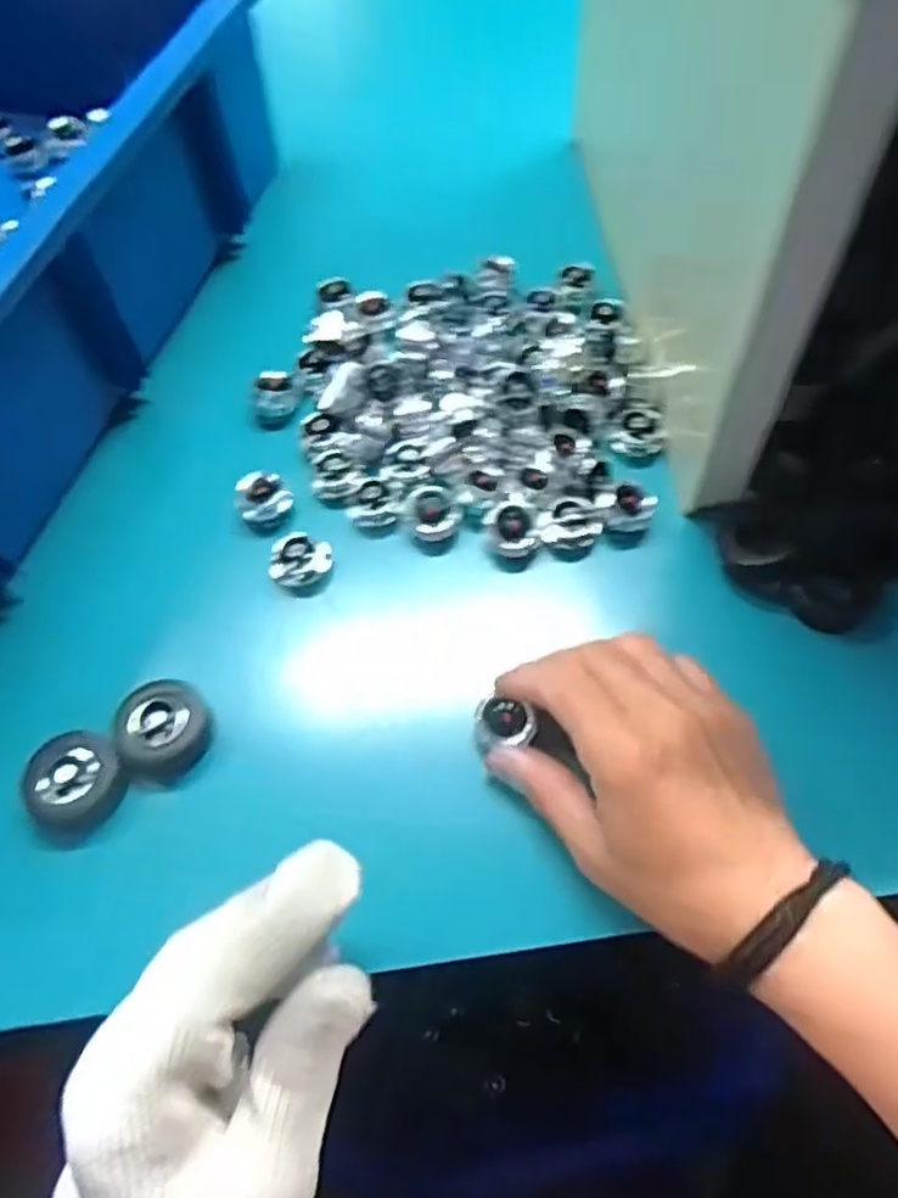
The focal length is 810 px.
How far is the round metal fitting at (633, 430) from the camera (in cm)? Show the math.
Edges: (639, 403), (639, 463)
Real span ≈ 2.9 cm
Apparent span = 463 - 403 = 60 px
Depth = focal length × real span / apparent span = 810 × 2.9 / 60 = 39.1 cm
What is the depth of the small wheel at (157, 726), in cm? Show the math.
Edges: (163, 679), (163, 784)
Real span ≈ 4.3 cm
Apparent span = 784 - 679 = 105 px
Depth = focal length × real span / apparent span = 810 × 4.3 / 105 = 33.2 cm
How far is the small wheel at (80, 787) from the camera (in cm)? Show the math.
Edges: (28, 817), (115, 753)
Real span ≈ 4.4 cm
Apparent span = √((115 - 28)² + (817 - 753)²) = 108 px
Depth = focal length × real span / apparent span = 810 × 4.4 / 108 = 33.0 cm
